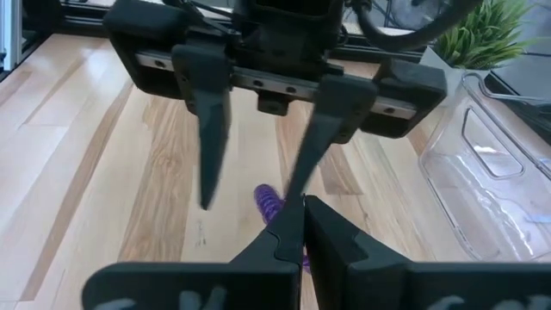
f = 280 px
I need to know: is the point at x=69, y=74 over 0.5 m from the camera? no
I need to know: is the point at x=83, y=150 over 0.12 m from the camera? yes
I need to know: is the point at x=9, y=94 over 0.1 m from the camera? yes
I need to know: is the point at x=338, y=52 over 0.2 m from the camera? yes
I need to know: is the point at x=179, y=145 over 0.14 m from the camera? yes
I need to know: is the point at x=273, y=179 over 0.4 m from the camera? no
